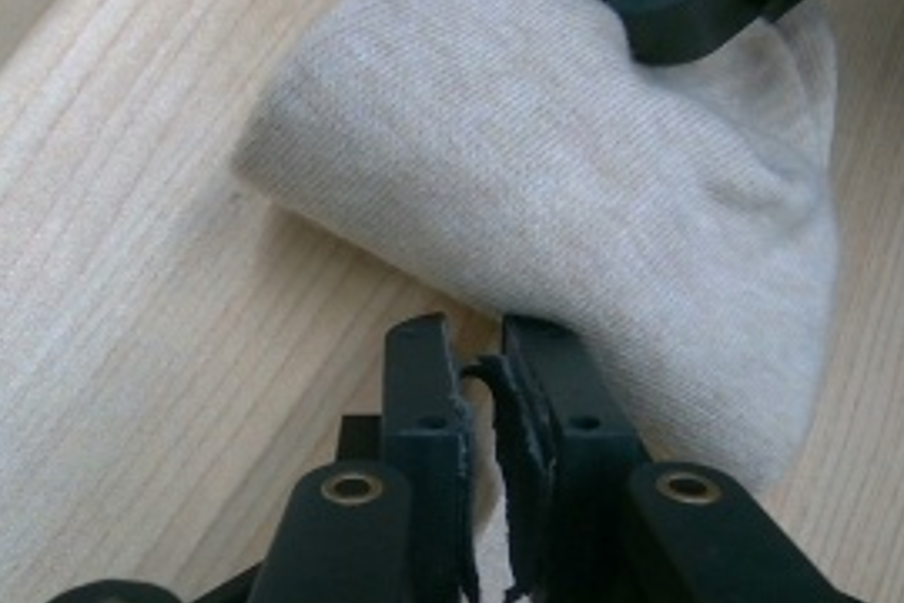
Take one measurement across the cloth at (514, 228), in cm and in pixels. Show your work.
Physical span ~ 8.1 cm
Edges: (306, 216), (834, 247)
Span in the image = sqrt((834 - 306)**2 + (247 - 216)**2) = 529 px
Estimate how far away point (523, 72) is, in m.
0.10
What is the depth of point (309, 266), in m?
0.12
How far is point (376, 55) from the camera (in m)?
0.09
